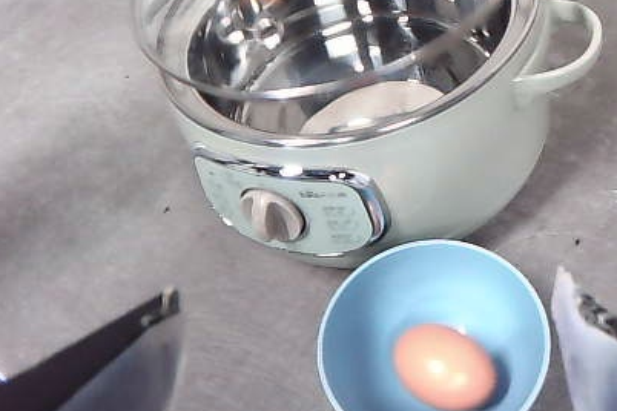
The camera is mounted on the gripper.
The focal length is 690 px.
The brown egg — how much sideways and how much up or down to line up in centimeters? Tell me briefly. Approximately 3.9 centimeters to the right and 15.2 centimeters down.
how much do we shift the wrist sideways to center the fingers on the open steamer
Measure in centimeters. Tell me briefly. It's 5.4 centimeters to the right.
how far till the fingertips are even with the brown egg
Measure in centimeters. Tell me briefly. Around 18.6 centimeters forward.
